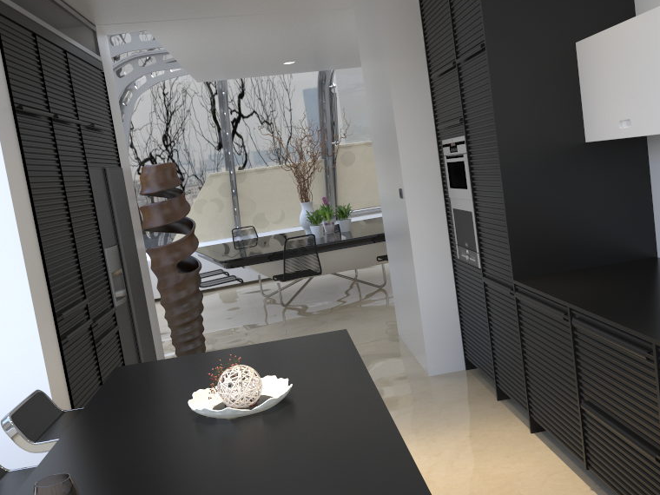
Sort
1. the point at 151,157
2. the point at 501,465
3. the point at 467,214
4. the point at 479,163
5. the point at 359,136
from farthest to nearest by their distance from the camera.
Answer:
the point at 359,136 > the point at 151,157 > the point at 467,214 > the point at 479,163 > the point at 501,465

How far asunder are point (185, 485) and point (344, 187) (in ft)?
35.4

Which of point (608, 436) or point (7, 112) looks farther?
point (7, 112)

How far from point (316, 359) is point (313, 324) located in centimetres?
508

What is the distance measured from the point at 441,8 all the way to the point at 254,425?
10.8ft

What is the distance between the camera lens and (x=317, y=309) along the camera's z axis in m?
8.86

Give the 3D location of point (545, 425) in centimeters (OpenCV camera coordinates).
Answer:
(111, 92, 388)

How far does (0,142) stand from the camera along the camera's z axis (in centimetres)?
369

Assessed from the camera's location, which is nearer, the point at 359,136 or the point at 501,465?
the point at 501,465

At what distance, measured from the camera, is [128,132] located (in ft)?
36.1

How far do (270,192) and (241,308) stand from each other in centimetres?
295

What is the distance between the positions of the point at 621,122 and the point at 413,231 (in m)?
2.04

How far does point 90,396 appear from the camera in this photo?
4.44m

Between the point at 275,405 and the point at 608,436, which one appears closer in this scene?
the point at 275,405

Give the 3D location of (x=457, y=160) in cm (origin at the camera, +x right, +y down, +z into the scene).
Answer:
(79, -54, 476)

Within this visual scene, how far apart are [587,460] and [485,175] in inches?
65.6

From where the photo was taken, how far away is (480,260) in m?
4.64

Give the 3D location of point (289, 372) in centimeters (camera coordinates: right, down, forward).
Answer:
(-15, 46, 282)

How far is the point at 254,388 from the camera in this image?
2.45 metres

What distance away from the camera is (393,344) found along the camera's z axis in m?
6.63

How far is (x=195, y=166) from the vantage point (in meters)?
11.7

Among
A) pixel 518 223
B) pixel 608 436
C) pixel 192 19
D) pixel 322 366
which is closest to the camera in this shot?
pixel 322 366

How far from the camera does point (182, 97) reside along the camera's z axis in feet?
37.0
